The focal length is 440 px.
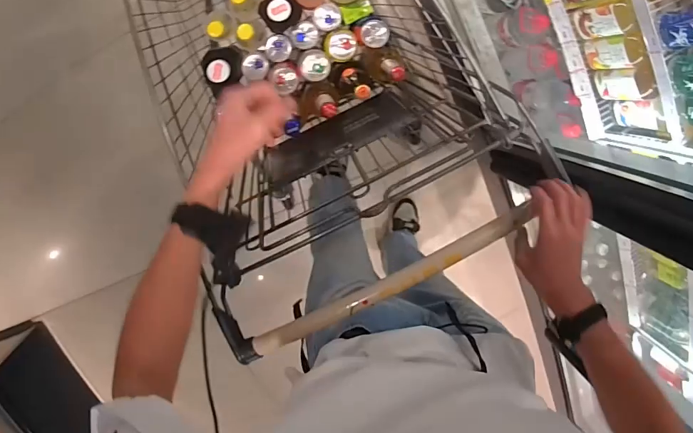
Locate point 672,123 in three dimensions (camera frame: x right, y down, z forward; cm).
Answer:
(58.1, -14.6, 61.0)

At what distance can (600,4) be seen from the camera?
0.675 m

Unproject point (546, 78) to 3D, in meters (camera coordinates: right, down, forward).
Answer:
(0.505, -0.339, 0.983)

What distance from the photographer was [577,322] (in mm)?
465

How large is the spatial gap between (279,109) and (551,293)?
1.290 ft

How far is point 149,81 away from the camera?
0.569m

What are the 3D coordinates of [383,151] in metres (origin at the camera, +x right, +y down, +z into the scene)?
(0.113, -0.198, 1.319)

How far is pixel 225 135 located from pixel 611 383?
508mm

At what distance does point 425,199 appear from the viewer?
56.72 inches

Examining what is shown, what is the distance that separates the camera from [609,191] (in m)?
0.674

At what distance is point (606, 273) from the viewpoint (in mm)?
1159

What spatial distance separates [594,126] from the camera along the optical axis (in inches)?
34.33

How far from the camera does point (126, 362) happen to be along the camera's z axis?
37.1 centimetres

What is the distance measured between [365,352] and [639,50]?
0.738 m

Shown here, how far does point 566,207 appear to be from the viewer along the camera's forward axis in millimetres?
492

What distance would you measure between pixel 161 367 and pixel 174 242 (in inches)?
5.01
